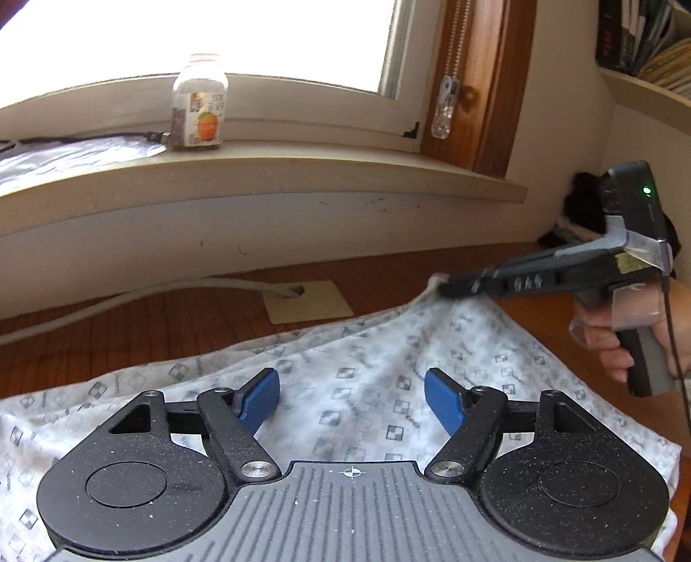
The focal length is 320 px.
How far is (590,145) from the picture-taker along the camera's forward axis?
1.889 ft

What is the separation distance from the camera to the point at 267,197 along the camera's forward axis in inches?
10.73

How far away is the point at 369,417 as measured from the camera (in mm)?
167

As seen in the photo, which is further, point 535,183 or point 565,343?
point 535,183

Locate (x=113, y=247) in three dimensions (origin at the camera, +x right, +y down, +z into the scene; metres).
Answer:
(-0.193, -0.039, 0.212)

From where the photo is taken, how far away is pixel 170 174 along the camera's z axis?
0.600ft

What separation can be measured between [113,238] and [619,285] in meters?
0.357

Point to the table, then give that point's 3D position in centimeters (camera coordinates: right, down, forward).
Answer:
[130,337], at (-15.8, 3.0, 19.4)

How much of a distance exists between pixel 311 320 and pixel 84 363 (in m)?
0.176

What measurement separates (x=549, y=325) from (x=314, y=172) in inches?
10.88

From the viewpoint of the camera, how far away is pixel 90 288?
0.213 m

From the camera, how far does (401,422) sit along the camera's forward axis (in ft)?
0.560

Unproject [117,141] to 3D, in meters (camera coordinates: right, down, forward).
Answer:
(-0.197, -0.130, 0.201)

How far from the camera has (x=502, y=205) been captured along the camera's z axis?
1.561 ft

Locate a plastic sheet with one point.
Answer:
(65,151)

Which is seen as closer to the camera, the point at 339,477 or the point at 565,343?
the point at 339,477

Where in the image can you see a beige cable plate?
[309, 301]

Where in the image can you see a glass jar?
[201,108]

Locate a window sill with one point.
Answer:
[302,173]

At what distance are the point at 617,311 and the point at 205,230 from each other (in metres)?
0.311

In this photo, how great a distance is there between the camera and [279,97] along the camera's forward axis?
31.3 cm

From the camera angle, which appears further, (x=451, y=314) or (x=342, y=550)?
(x=451, y=314)

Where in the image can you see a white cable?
(130, 294)
